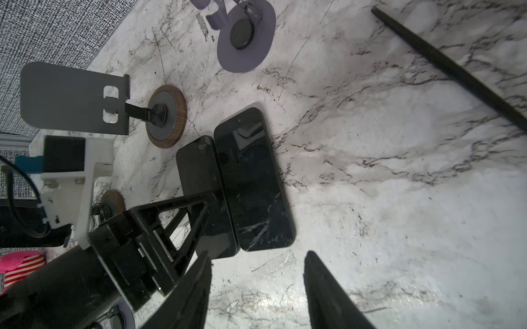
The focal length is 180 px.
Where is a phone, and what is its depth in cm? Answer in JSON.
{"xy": [260, 214], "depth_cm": 20.3}
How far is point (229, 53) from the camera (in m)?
0.238
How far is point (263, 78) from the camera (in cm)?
21.4
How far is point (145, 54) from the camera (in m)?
0.328
